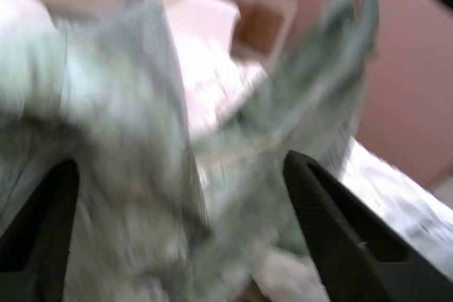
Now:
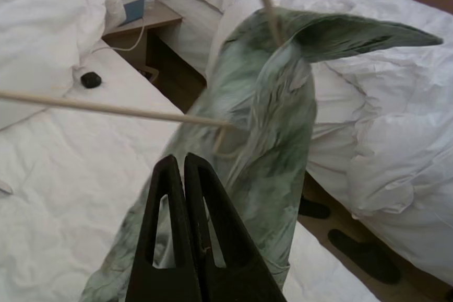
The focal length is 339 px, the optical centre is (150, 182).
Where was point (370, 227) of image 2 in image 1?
[274, 300]
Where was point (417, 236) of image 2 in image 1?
out of view
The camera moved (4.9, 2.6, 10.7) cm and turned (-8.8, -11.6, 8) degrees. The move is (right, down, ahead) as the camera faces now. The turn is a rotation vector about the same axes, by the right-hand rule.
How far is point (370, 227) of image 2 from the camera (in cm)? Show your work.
In image 1: (274, 300)
Lens distortion: small
Corrected for the turn = (274, 300) rotated by (8.8, 11.6, -8) degrees = (366, 229)
Disparity in x = 366 − 370 = -4 px, too small to triangulate
Depth by eye ≈ 107.8 cm
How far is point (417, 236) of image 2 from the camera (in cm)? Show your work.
In image 1: out of view, so can't triangulate
Depth by eye ≈ 97.3 cm
